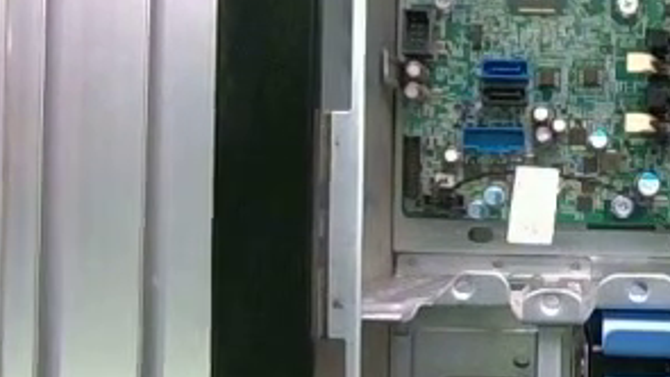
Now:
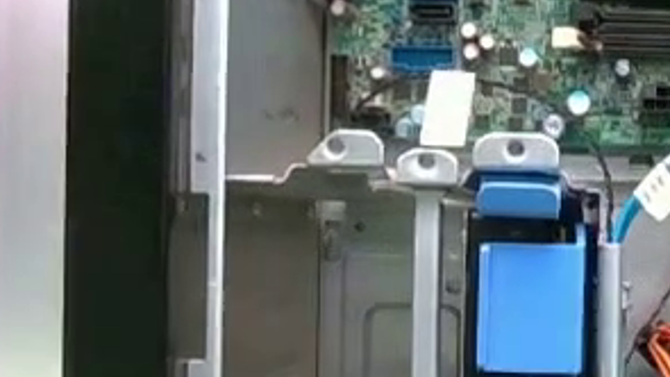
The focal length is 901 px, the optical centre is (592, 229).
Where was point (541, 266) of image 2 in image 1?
out of view
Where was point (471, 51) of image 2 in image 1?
[543, 133]
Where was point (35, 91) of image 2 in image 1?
[106, 167]
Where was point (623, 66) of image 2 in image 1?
out of view
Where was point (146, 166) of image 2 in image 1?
[289, 318]
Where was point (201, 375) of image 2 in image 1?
out of view
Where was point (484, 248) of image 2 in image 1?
out of view
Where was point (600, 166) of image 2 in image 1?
out of view
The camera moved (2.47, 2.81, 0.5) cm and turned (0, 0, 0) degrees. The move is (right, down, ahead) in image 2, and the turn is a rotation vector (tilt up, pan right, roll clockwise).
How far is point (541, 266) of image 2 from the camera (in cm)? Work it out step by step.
Same point in image 1: out of view, so can't triangulate
Estimated depth: about 18.1 cm
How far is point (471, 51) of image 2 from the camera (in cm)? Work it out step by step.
Same point in image 1: (543, 133)
Lens distortion: small
With the camera's turn undone = (543, 133) rotated by (0, 0, 0) degrees = (543, 133)
Shift in y = 133 - 51 = 82 px
Pixels from centre = 133 - 229 = -96 px
Depth = (focal length * move down - pixels from centre * move ahead) / shift = (901 * 2.81 - (-96) * 0.5) / 82 = (2531.81 - (-48)) / 82 = 2579.81 / 82 = 31.5 cm
